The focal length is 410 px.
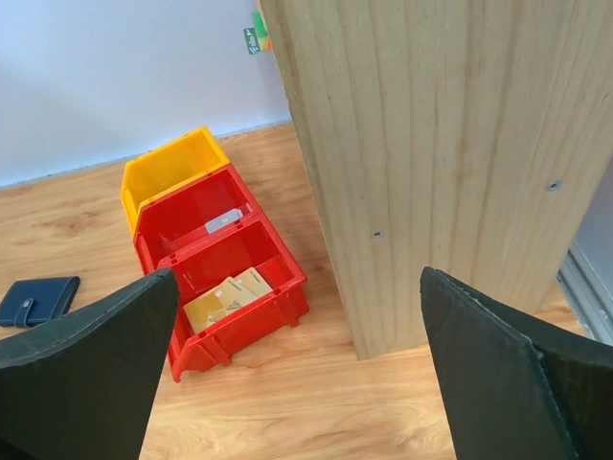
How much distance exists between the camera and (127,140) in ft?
2.60

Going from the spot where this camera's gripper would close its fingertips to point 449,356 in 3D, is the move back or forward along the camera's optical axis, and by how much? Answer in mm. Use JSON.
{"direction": "back", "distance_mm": 33}

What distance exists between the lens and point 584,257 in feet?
1.60

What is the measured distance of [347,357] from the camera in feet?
1.50

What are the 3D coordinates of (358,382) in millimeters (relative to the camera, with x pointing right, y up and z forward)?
(55, -162, 438)

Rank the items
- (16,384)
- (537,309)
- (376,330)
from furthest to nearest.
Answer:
1. (537,309)
2. (376,330)
3. (16,384)

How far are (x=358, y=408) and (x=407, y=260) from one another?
7.46 inches

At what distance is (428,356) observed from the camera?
442 millimetres

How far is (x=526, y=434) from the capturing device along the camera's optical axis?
0.08 metres

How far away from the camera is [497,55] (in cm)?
20.3

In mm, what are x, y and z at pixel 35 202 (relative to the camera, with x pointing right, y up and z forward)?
(-514, 52, 764)

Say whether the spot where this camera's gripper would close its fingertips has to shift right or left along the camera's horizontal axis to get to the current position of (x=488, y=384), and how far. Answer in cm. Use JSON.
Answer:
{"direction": "right", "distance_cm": 5.0}

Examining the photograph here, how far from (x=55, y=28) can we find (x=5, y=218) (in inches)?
14.26

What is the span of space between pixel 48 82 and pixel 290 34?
69.8 cm

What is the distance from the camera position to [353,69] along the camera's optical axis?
0.640 feet

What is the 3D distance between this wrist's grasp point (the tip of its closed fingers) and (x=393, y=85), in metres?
0.12

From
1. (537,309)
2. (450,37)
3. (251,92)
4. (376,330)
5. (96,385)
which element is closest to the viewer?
(96,385)

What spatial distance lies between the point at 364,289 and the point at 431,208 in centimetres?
9.8

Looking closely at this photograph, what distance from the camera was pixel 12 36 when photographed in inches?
24.93

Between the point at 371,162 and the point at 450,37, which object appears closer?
the point at 450,37

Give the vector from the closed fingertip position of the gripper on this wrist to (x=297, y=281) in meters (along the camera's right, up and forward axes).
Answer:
(-0.001, -0.037, 0.288)

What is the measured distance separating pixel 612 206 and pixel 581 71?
269mm

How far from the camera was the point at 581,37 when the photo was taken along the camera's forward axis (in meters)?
0.20

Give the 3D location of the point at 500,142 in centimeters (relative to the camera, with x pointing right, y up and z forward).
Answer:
(11.6, 5.2, 24.7)

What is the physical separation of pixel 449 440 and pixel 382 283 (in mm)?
176

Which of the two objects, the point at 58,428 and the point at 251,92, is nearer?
the point at 58,428

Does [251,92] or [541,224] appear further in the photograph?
[251,92]
